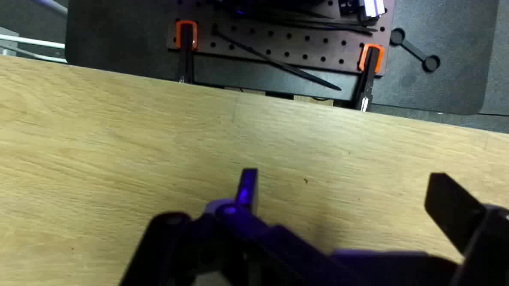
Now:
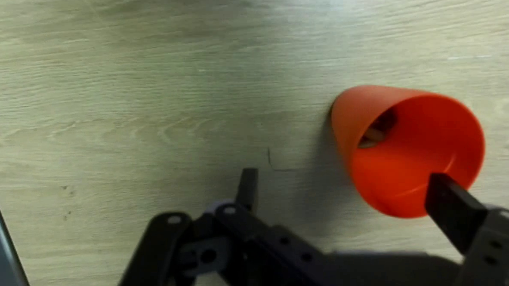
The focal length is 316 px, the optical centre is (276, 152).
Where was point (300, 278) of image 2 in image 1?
on the gripper
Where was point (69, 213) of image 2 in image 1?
out of view
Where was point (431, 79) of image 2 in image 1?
out of view
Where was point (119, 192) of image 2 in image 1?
out of view
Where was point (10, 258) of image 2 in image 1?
out of view
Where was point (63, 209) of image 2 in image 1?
out of view
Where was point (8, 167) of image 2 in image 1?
out of view
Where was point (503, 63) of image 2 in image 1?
out of view
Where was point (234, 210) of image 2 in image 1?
on the gripper
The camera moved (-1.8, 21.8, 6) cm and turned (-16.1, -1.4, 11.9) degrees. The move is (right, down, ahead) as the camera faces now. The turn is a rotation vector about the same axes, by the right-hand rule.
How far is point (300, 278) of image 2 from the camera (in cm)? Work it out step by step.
Match in image 1: it moves with the camera, so can't triangulate
Estimated depth ≈ 8.0 cm
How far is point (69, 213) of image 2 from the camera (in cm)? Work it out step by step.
Match in image 1: out of view, so can't triangulate
Estimated depth ≈ 34.0 cm
